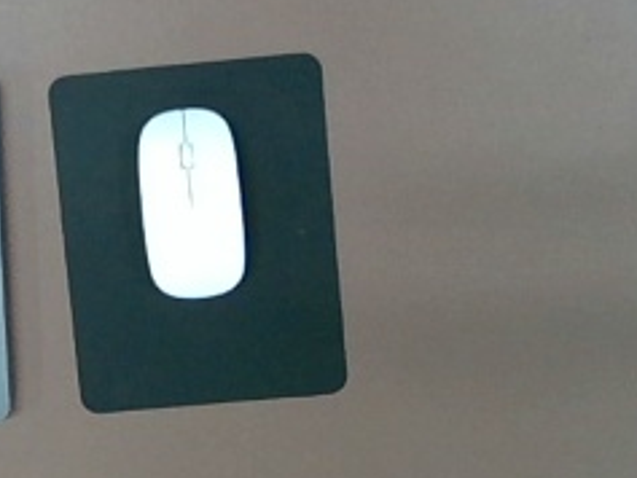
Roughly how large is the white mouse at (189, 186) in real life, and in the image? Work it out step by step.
Real size ≈ 11.2 cm
Edge pixels: (183, 108), (199, 296)
Size in pixels = √((199 - 183)² + (296 - 108)²) = 189 px
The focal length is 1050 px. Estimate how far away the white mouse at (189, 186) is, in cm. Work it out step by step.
Distance from the camera = focal length · real size / size in pixels = 1050 · 11.2 / 189 = 62.2 cm
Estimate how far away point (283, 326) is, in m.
0.637
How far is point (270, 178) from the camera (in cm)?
63.0
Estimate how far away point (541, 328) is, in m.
0.634
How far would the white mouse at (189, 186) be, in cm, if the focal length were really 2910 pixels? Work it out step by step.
Distance from the camera = focal length · real size / size in pixels = 2910 · 11.2 / 189 = 172.4 cm
